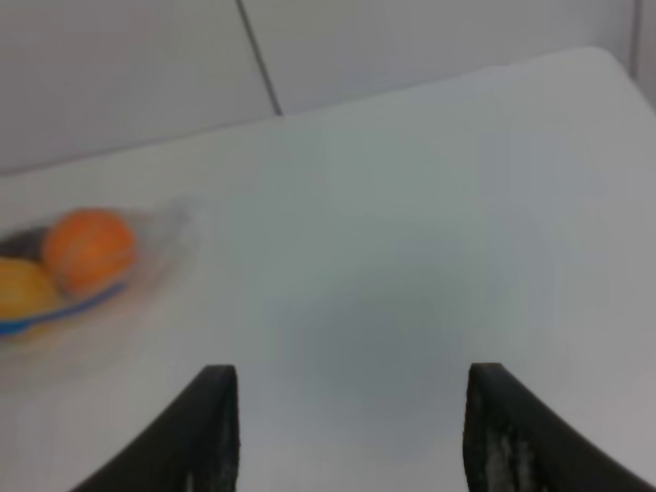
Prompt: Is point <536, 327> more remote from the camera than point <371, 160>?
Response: no

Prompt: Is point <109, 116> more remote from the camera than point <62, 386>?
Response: yes

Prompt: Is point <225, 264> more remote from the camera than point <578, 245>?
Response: yes

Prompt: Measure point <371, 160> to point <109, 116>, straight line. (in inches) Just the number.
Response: 11.6

